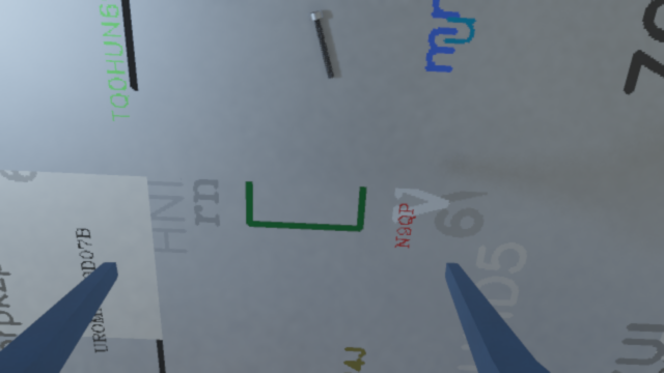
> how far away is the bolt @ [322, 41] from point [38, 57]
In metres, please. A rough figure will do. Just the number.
0.11
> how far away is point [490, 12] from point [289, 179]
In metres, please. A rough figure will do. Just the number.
0.11
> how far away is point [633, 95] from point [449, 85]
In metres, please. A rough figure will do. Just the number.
0.08
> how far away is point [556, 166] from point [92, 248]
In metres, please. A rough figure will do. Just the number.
0.21
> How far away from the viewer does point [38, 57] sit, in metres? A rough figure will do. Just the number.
0.20
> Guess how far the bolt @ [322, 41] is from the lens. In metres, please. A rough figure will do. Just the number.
0.20
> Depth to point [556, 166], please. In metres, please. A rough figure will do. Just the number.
0.22
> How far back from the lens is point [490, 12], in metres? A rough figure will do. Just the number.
0.20
